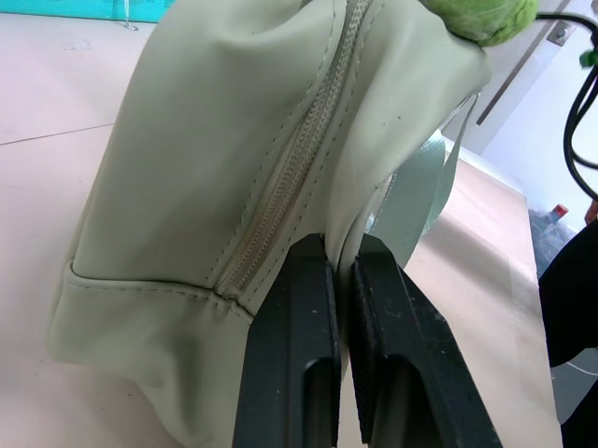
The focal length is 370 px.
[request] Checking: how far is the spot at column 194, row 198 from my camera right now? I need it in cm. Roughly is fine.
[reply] Approx. 10 cm.
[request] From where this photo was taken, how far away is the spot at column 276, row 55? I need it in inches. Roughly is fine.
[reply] Approx. 3 in.
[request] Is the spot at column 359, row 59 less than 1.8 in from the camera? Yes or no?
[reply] No.
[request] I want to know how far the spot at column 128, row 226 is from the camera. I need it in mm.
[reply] Approx. 95 mm.
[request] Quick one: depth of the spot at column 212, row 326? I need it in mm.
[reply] Approx. 112 mm.
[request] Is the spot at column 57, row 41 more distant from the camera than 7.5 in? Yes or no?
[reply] Yes.
